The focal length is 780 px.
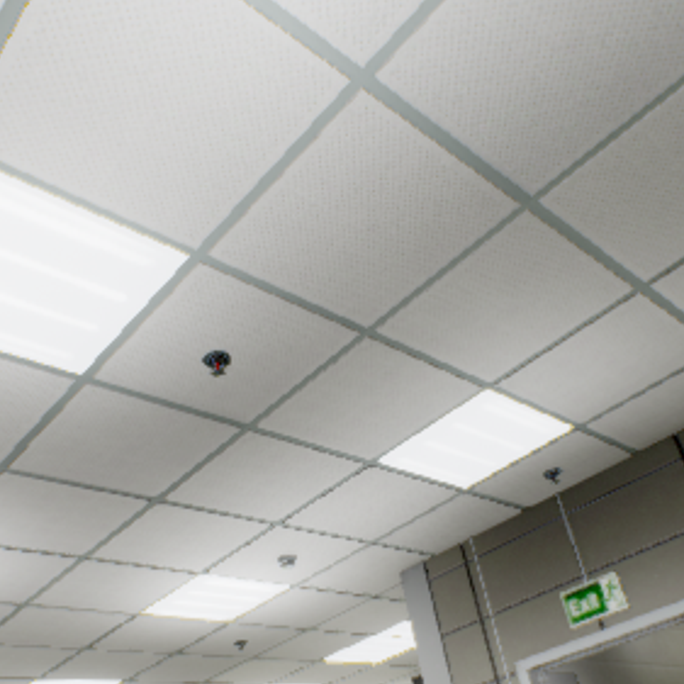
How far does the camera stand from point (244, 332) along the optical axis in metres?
3.77

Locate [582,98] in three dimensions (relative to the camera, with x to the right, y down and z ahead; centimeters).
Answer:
(89, -87, 303)

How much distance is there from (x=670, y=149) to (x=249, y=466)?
2.90 m

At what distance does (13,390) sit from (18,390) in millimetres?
22

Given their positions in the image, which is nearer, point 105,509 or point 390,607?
point 105,509

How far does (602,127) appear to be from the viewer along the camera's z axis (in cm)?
316

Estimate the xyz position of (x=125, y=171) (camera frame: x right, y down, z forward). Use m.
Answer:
(-0.78, -0.59, 2.93)

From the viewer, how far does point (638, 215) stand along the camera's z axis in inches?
142

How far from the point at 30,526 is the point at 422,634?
3396mm

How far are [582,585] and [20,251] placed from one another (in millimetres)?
4450

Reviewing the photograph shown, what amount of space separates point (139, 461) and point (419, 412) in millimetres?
1687

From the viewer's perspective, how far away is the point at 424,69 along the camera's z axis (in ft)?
9.25

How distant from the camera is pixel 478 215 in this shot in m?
3.42

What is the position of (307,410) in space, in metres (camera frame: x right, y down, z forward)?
(-0.19, 0.42, 4.42)

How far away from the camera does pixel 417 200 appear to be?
10.8 feet

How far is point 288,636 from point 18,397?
5086mm

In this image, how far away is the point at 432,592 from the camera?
6.58 meters

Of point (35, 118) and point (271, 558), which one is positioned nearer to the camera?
point (35, 118)

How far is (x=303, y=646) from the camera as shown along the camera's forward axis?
8342 mm

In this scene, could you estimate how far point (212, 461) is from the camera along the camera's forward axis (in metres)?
4.70

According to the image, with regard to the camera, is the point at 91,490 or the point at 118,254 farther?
the point at 91,490

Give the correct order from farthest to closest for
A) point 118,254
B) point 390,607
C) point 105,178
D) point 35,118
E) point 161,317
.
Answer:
point 390,607 → point 161,317 → point 118,254 → point 105,178 → point 35,118

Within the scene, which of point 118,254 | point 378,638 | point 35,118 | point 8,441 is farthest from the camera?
point 378,638
